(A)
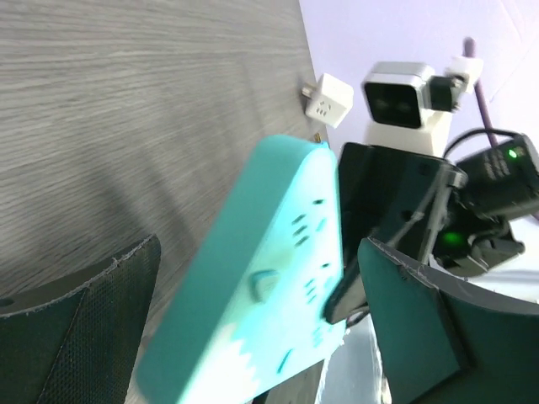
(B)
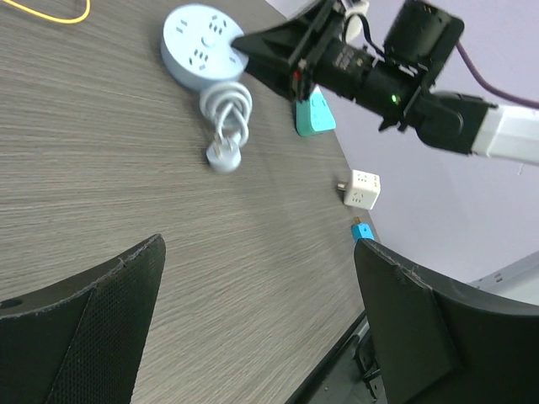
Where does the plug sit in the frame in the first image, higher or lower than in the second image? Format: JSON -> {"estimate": "higher"}
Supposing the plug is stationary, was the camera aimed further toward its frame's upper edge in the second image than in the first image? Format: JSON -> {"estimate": "yes"}
